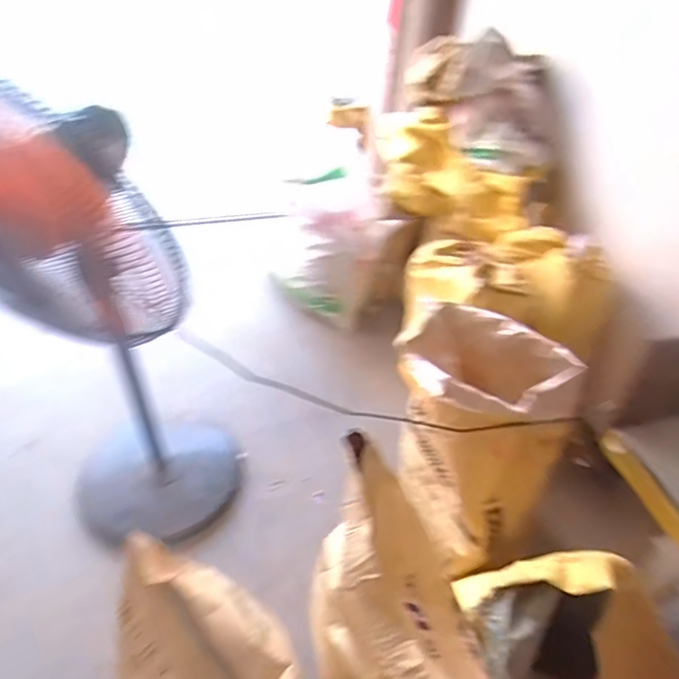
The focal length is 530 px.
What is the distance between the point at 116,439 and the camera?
159.9 cm

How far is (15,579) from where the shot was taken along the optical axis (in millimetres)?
1354

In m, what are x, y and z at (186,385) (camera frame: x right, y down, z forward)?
(-0.455, 0.138, 1.591)

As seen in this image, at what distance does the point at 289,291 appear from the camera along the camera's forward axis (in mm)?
2095

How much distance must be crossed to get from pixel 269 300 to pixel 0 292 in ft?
4.375

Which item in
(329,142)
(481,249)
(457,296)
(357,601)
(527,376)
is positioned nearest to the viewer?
(357,601)

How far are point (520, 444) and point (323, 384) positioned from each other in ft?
3.834

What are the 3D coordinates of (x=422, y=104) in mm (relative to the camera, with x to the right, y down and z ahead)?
(300, -849, 1924)

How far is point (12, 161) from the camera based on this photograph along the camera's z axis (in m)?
0.716

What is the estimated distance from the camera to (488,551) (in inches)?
46.86

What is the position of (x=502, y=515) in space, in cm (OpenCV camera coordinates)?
(36.0, 38.7, 117.5)

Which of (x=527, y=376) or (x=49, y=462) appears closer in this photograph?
(x=527, y=376)

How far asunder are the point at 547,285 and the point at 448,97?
752mm

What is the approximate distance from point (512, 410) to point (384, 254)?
1.095m

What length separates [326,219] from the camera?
6.587ft

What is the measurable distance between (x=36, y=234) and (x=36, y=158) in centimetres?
10.9

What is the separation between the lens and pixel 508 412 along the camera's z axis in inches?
41.30

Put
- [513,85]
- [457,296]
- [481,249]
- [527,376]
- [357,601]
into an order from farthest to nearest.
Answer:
[513,85]
[481,249]
[457,296]
[527,376]
[357,601]

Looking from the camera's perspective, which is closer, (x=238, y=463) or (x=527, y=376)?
(x=527, y=376)

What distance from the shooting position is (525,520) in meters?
1.167

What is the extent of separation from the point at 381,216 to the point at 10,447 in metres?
1.446

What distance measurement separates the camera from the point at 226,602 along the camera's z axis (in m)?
0.775

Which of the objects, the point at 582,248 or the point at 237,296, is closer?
the point at 582,248
